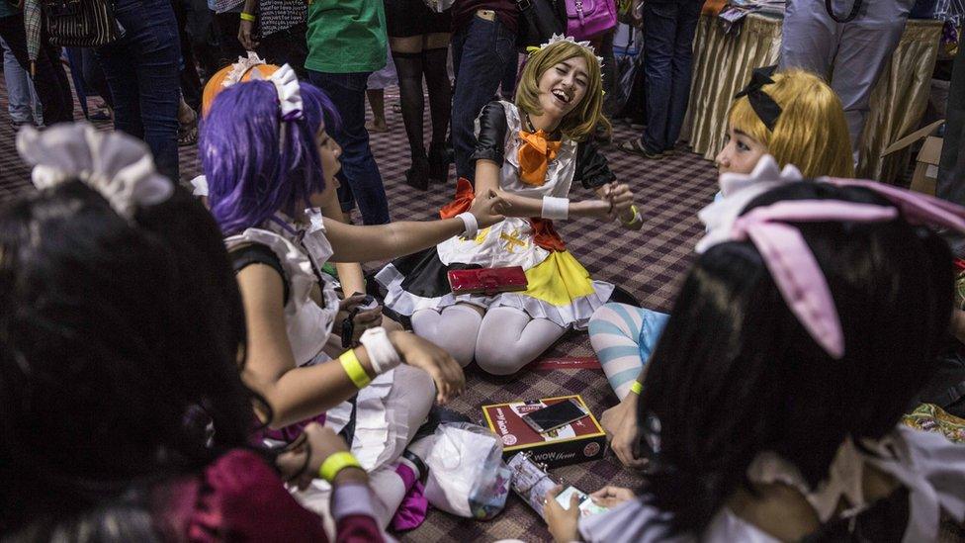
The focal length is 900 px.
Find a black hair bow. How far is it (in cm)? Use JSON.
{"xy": [761, 96], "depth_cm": 174.6}
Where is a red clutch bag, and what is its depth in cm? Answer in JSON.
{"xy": [487, 280], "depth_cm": 218.4}
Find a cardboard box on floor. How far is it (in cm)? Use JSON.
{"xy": [547, 443], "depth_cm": 179.6}
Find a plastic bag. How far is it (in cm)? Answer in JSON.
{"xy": [467, 472], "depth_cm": 169.8}
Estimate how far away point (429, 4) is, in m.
2.885
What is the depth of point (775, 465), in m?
1.074
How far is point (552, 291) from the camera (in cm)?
225.1
